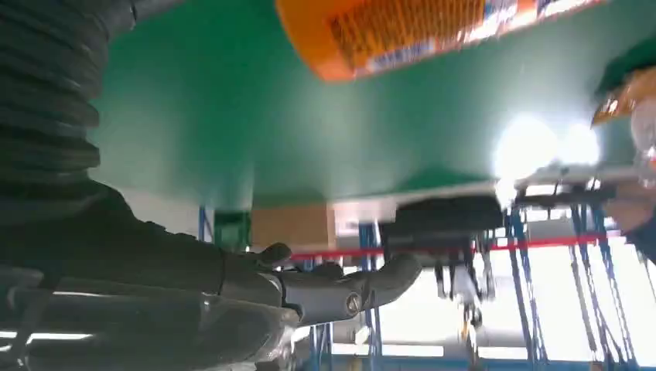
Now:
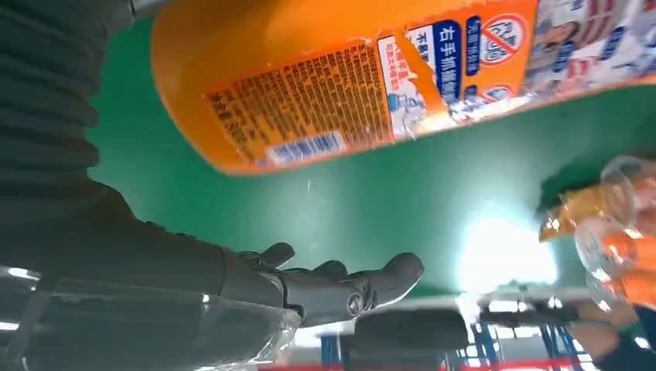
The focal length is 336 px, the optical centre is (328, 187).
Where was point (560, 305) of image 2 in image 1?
[598, 186]
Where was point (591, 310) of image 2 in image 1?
[630, 189]
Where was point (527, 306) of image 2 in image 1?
[564, 188]
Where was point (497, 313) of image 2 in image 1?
[533, 196]
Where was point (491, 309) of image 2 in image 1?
[527, 193]
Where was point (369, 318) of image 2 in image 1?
[409, 206]
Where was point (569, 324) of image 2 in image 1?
[606, 202]
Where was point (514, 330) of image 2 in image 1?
[547, 212]
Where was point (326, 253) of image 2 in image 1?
[377, 153]
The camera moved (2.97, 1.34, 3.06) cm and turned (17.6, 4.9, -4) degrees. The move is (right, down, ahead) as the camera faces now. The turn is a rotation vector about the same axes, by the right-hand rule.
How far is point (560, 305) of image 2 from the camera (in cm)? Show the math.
In image 1: (598, 186)
Lens distortion: small
Corrected for the turn = (598, 186) rotated by (-17.6, -4.9, 4) degrees = (562, 307)
Parallax in x = 562 - 560 = 2 px, too small to triangulate
Depth: about 78.8 cm
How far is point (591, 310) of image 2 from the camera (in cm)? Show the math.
In image 1: (630, 189)
Lens distortion: small
Corrected for the turn = (630, 189) rotated by (-17.6, -4.9, 4) degrees = (593, 312)
Parallax in x = 593 - 591 = 2 px, too small to triangulate
Depth: about 75.6 cm
